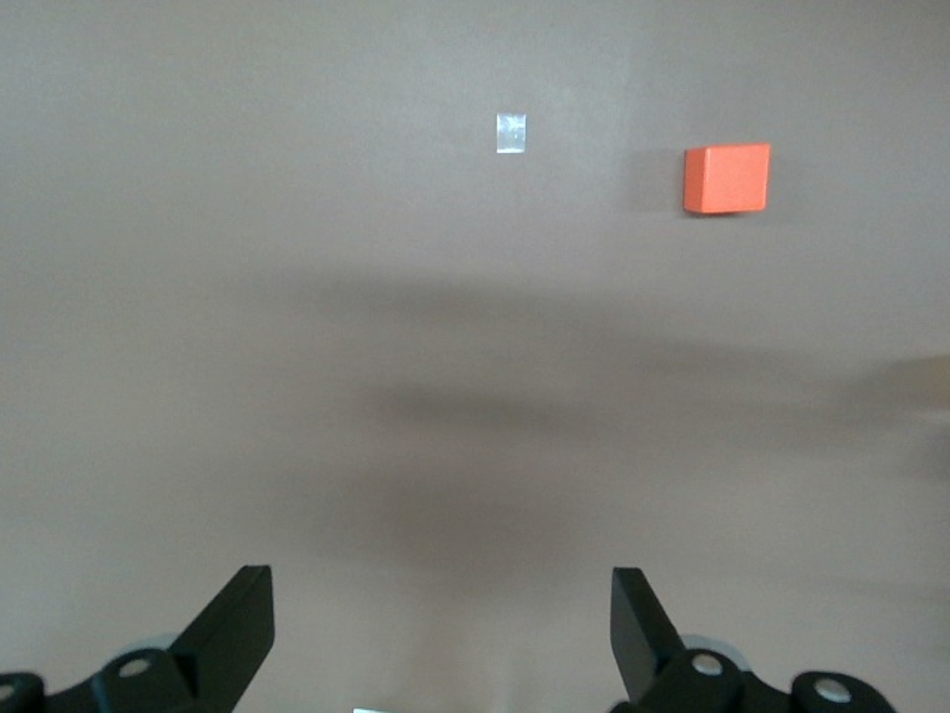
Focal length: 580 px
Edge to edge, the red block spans 0.062 m.
